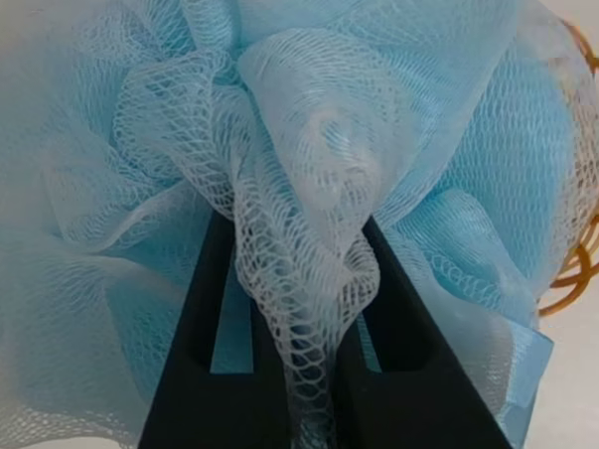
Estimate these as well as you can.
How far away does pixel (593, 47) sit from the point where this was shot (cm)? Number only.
29.9
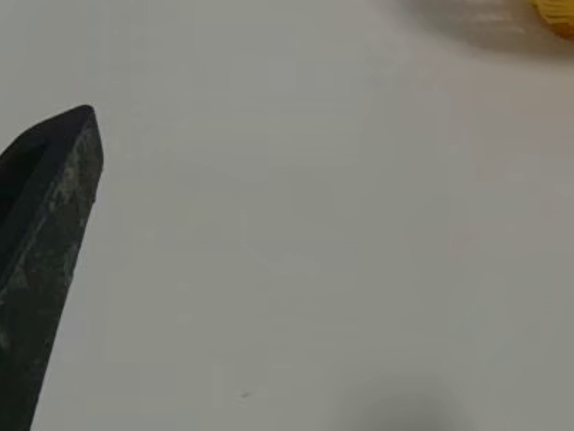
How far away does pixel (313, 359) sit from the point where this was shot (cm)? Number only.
23.6
